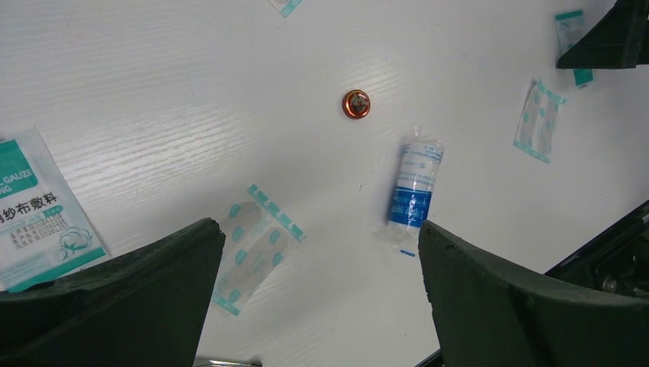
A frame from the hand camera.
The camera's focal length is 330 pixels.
How far into the scene is the spot at (388, 243), counting from the camera in inches? Return JSON.
=> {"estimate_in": 12.7}
Determine whether the spot at (568, 339) or the spot at (166, 153) is closer to the camera. Return JSON.
=> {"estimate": "spot at (568, 339)"}
Is it the spot at (483, 47) or the spot at (241, 60) that's closer to the camera? Return JSON.
=> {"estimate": "spot at (241, 60)"}
